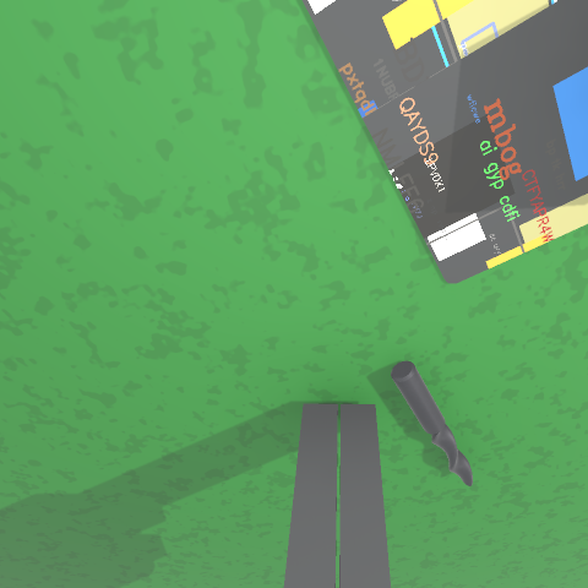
Looking at this frame, should the TCP go left to align with the card near (485, 116)? Answer in JSON. Answer: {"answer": false}
How far is the drill bit near (430, 417) laterally from where the fingertips are? Report lengths in inches. Answer in JSON. Use signs: + is right. Answer: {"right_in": 1.3}
How far forward of the tool tip is pixel (436, 576), along the tool axis? Report lengths in inches. Answer in JSON. Answer: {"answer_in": 0.5}
Distance between end-effector fingertips and pixel (459, 505)? Report lengths in inches. Answer in JSON. Answer: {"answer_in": 3.8}
so is pixel (436, 576) left of the tool tip or what
Answer in JSON. Answer: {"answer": false}
